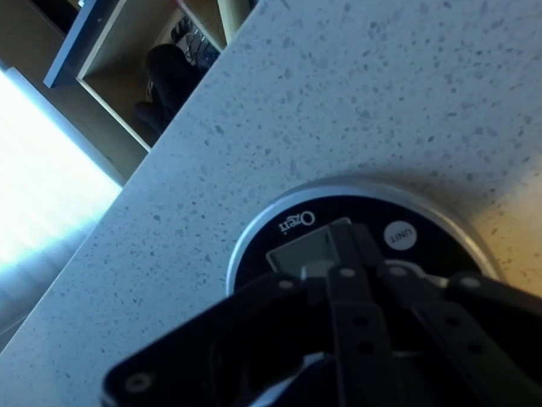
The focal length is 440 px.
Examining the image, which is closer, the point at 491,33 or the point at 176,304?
the point at 491,33

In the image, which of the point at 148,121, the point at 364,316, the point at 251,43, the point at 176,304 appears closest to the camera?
the point at 364,316

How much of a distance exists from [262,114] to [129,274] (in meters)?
0.156

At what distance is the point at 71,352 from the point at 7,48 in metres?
0.957

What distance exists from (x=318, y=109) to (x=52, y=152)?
0.845 m

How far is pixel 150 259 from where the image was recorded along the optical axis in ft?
0.984

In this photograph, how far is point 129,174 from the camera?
102.9 cm

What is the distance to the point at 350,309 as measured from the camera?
0.335 ft

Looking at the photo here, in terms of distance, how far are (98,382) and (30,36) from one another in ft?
3.525

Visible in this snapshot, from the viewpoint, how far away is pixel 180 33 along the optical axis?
37.60 inches

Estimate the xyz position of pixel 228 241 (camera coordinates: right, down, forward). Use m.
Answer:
(-0.027, 0.024, 0.276)

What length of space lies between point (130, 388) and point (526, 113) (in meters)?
0.202

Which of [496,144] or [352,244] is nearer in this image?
[352,244]

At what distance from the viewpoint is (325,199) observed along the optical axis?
22.6 centimetres

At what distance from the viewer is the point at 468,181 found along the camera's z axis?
221 mm

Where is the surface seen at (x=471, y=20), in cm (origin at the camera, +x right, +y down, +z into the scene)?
(8.9, -8.1, 19.7)

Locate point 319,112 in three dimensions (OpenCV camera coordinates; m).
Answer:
(0.025, -0.048, 0.231)

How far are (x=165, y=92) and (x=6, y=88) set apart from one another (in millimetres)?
356

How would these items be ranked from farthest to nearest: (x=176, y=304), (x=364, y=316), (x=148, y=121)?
(x=148, y=121) > (x=176, y=304) > (x=364, y=316)

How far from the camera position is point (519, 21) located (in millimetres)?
192

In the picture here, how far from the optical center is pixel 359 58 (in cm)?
21.6

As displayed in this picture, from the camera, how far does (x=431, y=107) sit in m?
0.214

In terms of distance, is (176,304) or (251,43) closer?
(251,43)
